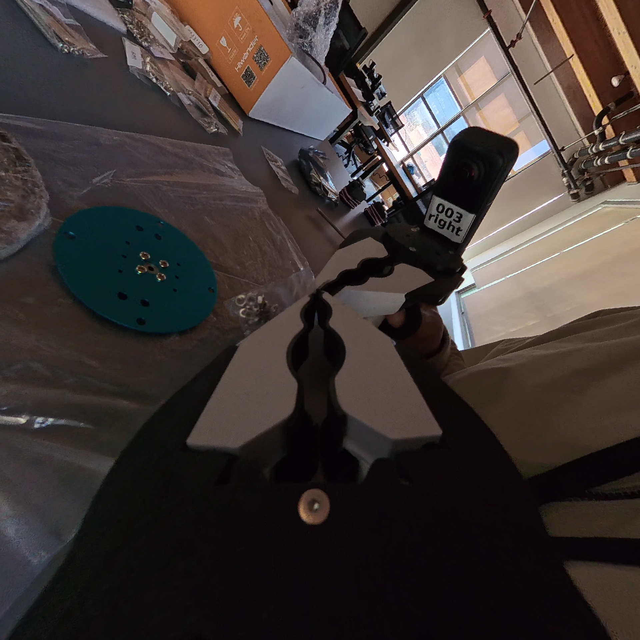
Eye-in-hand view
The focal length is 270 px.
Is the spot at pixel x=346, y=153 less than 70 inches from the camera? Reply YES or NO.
NO
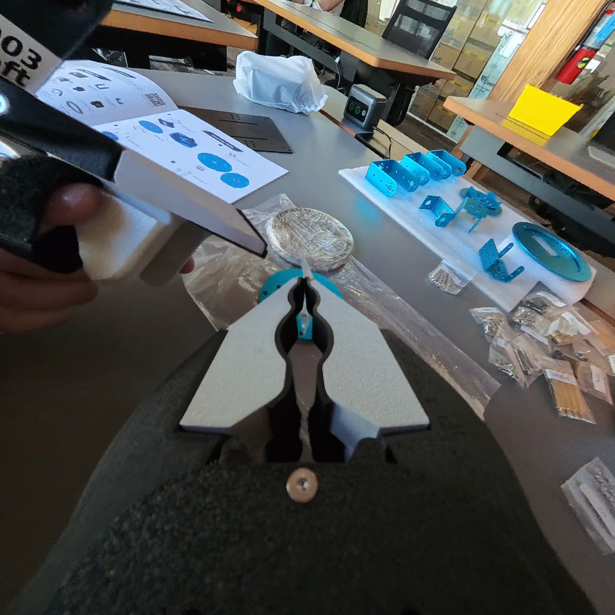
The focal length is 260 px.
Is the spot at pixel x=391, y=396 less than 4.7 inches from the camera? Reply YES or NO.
YES
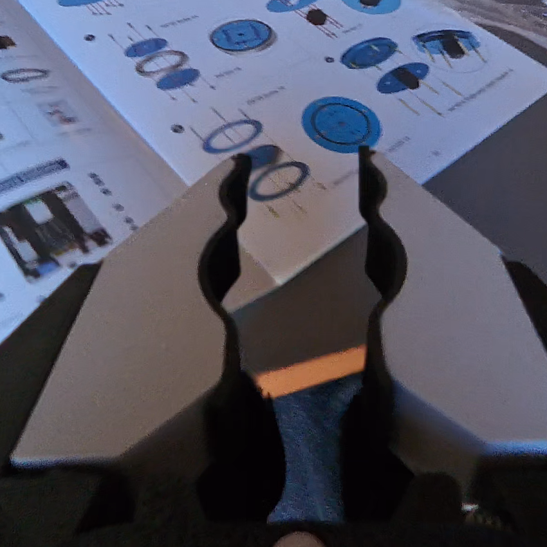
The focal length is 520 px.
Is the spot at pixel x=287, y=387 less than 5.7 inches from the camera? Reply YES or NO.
NO
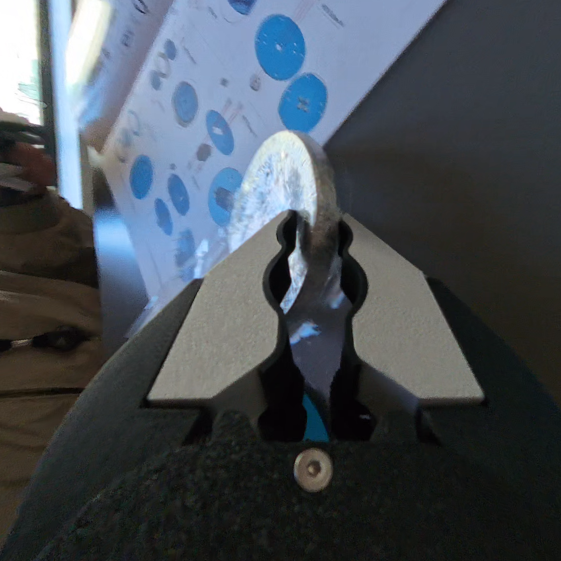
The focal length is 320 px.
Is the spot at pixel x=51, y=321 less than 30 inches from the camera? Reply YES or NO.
YES
